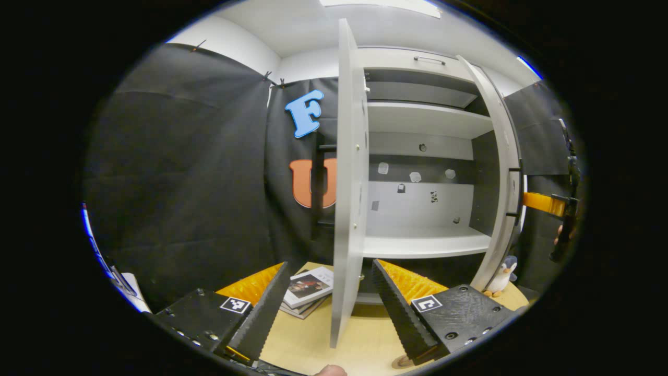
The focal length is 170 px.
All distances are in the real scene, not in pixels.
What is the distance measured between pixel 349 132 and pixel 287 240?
1014 mm

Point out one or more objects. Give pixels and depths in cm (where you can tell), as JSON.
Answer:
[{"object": "round coaster", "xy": [401, 361]}, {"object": "cabinet", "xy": [422, 243], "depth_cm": 43.1}, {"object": "toy penguin", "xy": [502, 277]}]

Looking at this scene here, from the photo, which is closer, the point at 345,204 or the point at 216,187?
the point at 345,204

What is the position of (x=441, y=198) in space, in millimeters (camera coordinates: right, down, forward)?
(446, 35, 584)

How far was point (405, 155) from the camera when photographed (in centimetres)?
60.7

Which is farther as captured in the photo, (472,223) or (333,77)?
(333,77)

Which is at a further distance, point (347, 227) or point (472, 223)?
point (472, 223)

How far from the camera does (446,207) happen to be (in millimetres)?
581

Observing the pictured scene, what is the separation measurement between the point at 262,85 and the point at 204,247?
1.08m

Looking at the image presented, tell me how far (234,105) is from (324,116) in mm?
540

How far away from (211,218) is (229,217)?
10.1 cm

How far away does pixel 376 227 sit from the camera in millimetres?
618

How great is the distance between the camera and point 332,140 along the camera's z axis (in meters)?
0.93

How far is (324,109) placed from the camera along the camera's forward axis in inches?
36.22

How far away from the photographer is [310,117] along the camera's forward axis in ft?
3.08

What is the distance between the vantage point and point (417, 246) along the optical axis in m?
0.41

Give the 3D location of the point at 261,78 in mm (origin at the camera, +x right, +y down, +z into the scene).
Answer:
(-462, -817, 764)

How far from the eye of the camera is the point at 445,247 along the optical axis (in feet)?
1.21
